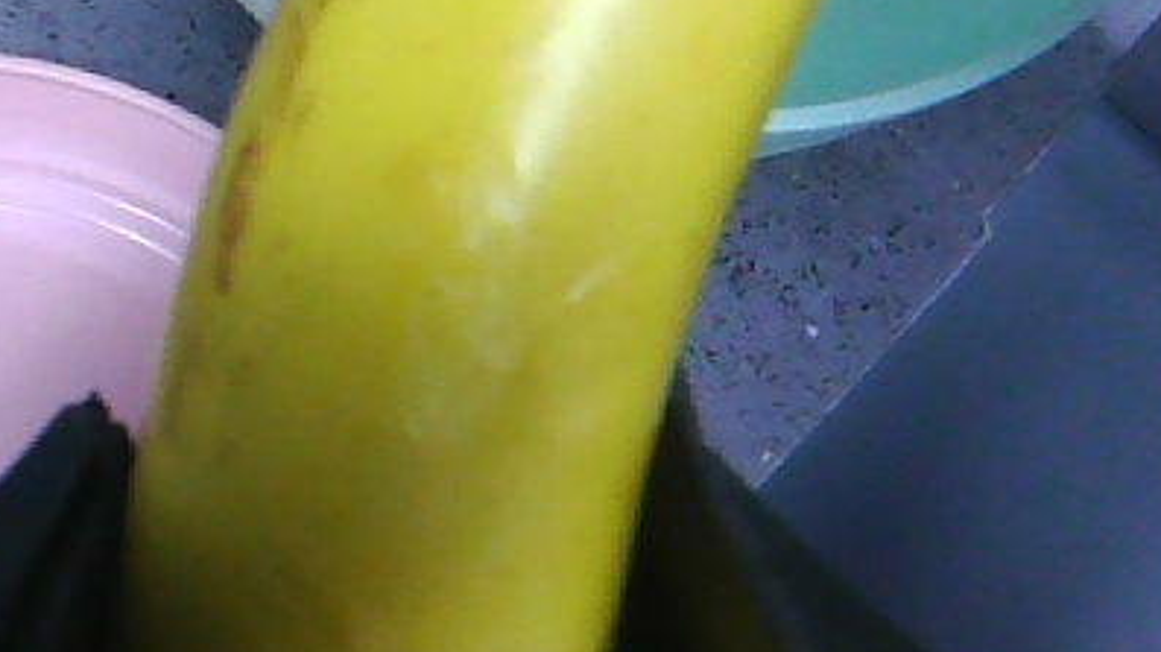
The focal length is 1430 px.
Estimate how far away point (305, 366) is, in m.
0.095
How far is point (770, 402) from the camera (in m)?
0.293
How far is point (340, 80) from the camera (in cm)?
9.7
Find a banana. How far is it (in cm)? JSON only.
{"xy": [524, 57], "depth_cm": 9.5}
